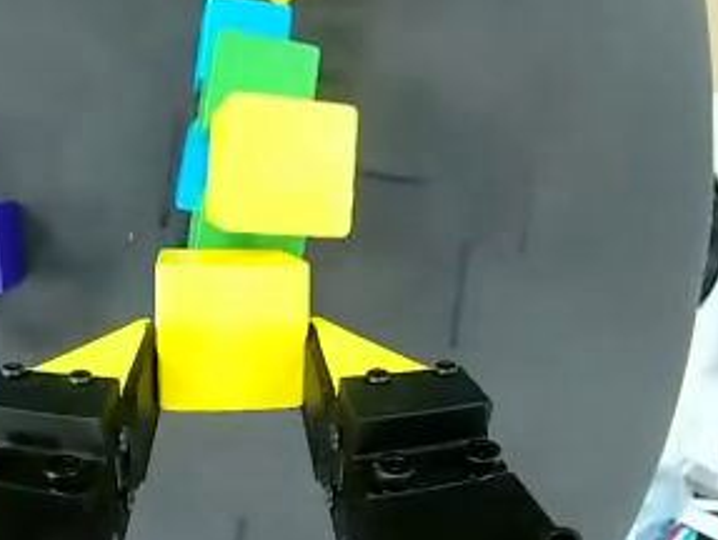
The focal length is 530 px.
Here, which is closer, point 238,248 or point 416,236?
point 238,248

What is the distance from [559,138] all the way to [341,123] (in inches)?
6.78

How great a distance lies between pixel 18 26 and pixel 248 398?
0.536 ft

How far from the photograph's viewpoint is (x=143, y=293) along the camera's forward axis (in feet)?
0.615

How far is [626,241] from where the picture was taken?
0.274 m

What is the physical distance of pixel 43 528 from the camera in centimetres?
5.1

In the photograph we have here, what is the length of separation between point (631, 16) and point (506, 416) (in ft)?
0.765

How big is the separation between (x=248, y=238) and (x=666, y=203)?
0.266m

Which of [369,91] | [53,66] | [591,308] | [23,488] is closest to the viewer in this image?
[23,488]

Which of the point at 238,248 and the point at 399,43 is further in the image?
the point at 399,43

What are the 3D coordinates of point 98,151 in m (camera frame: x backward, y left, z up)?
(-0.173, 0.095, 0.041)

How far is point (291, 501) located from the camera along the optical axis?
0.224m

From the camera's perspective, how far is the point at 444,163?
22.4 centimetres

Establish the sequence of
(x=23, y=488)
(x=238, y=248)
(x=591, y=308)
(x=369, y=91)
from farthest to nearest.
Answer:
(x=591, y=308) → (x=369, y=91) → (x=238, y=248) → (x=23, y=488)

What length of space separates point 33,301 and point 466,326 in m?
0.182

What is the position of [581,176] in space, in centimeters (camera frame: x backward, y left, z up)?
(-25.5, -11.7, 4.1)

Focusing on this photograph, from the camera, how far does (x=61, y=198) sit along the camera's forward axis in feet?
0.561

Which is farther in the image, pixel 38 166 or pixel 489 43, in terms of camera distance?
pixel 489 43

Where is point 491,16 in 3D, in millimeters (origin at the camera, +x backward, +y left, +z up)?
(-225, -67, 115)

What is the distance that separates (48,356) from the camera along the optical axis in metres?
0.178

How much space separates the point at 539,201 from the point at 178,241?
166mm

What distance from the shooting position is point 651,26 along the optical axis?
0.269m

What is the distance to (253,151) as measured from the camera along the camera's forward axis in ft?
0.355
